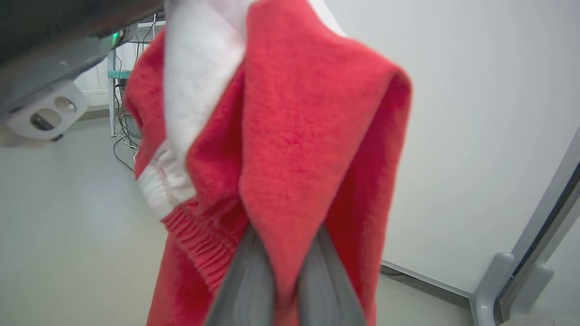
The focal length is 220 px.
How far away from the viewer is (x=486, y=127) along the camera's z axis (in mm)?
460

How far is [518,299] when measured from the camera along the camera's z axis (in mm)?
517

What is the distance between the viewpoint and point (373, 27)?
506 mm

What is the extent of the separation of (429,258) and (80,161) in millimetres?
1845

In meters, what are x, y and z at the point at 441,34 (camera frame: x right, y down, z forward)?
(0.320, -0.266, 0.449)

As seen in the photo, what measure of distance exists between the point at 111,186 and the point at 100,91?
1.450 metres

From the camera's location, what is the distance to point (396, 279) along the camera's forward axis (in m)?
0.713

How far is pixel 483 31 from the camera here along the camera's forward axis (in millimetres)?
413

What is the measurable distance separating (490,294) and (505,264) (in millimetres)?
105

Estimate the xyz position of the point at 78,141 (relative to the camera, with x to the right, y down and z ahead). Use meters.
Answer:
(-1.573, -0.149, 1.605)

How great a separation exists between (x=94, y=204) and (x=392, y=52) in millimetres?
1274

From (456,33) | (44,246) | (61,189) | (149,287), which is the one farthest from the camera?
(61,189)

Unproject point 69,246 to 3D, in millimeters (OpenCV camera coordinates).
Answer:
(-767, 296, 742)

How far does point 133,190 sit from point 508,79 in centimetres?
139.3

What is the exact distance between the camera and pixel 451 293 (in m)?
0.670

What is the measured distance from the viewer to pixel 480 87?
1.459 feet

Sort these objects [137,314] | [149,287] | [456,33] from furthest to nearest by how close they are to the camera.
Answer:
1. [149,287]
2. [137,314]
3. [456,33]

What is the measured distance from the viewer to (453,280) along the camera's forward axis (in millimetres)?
596

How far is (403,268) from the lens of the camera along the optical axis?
658 millimetres

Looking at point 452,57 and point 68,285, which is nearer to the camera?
point 452,57

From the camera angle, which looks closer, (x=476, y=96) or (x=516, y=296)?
(x=476, y=96)

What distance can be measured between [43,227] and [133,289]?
1.799 ft

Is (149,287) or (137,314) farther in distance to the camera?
(149,287)
